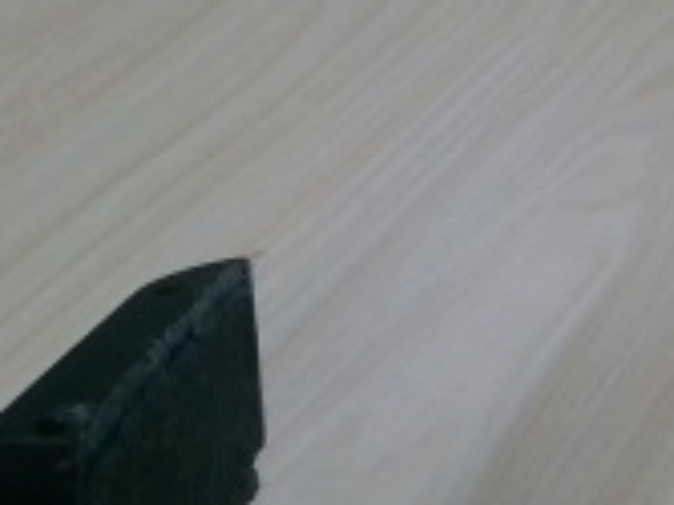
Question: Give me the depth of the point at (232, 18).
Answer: around 32.9 centimeters

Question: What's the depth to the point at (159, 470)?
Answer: around 7.8 centimeters

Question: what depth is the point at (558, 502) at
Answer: around 21.8 centimeters

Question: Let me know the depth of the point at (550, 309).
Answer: around 24.9 centimeters

